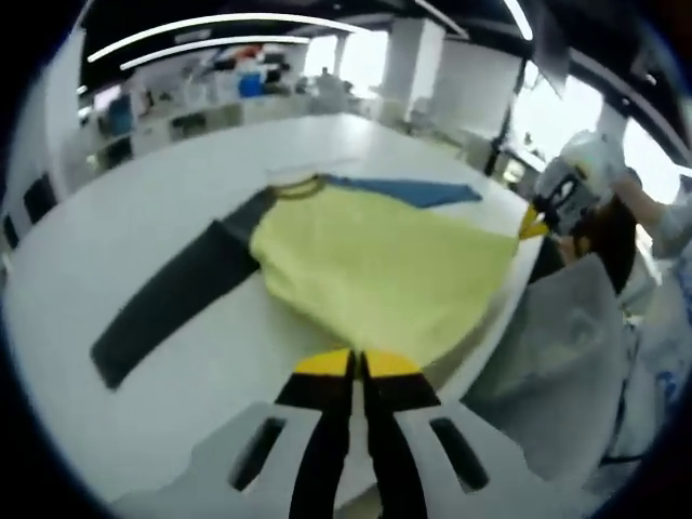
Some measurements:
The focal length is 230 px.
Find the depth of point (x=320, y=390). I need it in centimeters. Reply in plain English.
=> Along the camera's viewing axis, point (x=320, y=390) is 7.6cm out.
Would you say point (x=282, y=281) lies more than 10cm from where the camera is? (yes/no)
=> Yes.
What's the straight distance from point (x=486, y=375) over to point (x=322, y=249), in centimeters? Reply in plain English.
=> The actual distance between point (x=486, y=375) and point (x=322, y=249) is close to 28.8cm.
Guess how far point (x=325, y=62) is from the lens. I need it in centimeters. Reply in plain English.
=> The estimated depth of point (x=325, y=62) from the camera is 393.1cm.
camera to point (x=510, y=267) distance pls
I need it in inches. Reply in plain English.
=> Point (x=510, y=267) sits 15.3in from the camera.
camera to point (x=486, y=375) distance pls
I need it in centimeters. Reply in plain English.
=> The camera is separated from point (x=486, y=375) by 23.0cm.
